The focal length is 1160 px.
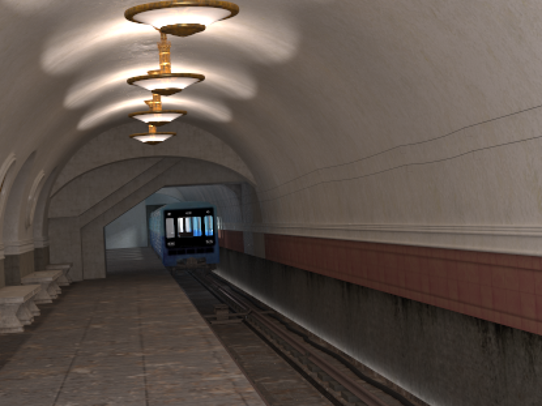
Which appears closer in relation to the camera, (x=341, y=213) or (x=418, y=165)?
(x=418, y=165)

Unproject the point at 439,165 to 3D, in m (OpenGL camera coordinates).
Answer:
(1.81, 0.41, -12.46)

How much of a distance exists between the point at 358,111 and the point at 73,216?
639 inches

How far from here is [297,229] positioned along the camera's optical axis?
24082mm

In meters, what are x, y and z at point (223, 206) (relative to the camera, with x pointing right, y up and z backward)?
(-1.66, -0.13, -40.97)

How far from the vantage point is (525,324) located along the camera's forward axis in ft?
33.8

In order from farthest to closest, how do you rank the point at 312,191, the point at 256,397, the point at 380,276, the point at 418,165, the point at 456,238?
the point at 312,191 > the point at 380,276 > the point at 418,165 > the point at 456,238 > the point at 256,397

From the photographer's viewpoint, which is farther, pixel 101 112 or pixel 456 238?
pixel 101 112

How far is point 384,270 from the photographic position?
1598cm

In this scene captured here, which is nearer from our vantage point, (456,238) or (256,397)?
(256,397)

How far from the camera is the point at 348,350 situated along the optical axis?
64.7 feet

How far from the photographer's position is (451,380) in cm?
1330

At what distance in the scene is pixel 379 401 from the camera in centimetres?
1372

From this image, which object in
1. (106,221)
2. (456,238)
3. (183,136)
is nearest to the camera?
(456,238)

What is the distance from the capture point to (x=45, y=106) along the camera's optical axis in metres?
17.8

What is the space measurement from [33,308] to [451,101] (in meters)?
10.4

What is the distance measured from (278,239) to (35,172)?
6.65 metres

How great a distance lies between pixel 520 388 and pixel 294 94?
762 centimetres

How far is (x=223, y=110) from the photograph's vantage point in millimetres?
23748

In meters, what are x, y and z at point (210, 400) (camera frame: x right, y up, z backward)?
(-0.48, -1.58, -9.39)

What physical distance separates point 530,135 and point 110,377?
4.56 metres

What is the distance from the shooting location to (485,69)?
978cm

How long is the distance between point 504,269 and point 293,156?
11.2 metres
